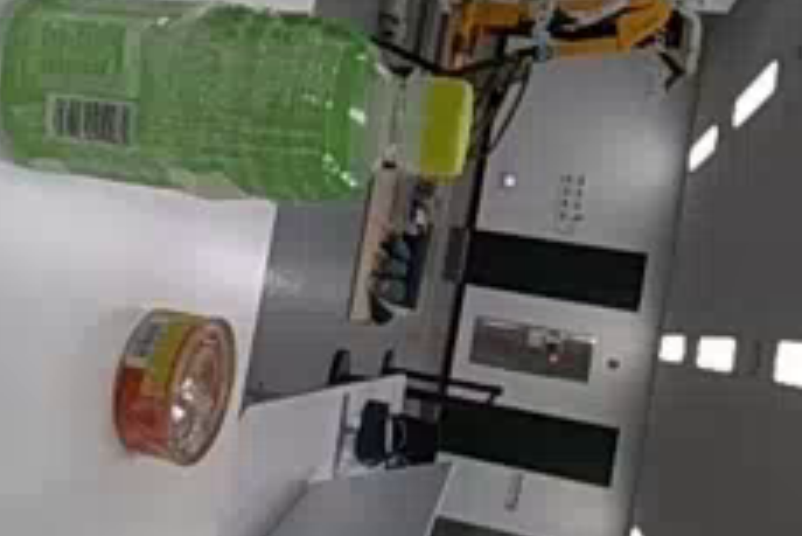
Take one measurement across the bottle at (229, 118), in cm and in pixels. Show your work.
Physical size ≈ 5.8 cm
Edge pixels: (223, 198), (238, 10)
Apparent size = √((238 - 223)² + (198 - 10)²) = 189 px
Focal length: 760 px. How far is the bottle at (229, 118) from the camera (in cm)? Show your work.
Depth = focal length · physical size / apparent size = 760 · 5.8 / 189 = 23.3 cm
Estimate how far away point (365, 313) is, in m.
4.915
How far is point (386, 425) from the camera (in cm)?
152.4
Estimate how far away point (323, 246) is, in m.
3.912
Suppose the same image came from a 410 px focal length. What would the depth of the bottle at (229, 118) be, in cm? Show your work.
Depth = focal length · physical size / apparent size = 410 · 5.8 / 189 = 12.6 cm
